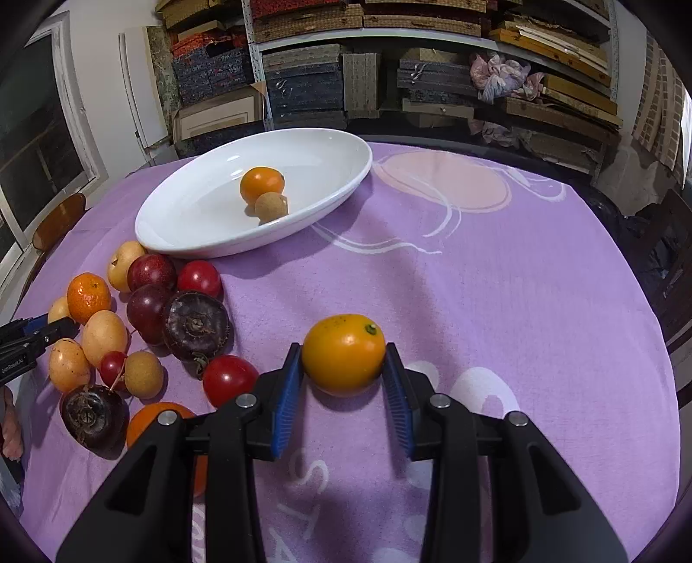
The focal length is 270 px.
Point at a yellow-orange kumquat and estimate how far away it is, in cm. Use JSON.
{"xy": [344, 354], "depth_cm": 10.5}
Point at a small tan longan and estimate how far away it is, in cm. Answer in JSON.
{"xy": [270, 207], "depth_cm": 19.6}
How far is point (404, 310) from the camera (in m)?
0.150
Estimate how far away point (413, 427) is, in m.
0.067
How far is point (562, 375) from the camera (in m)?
0.112
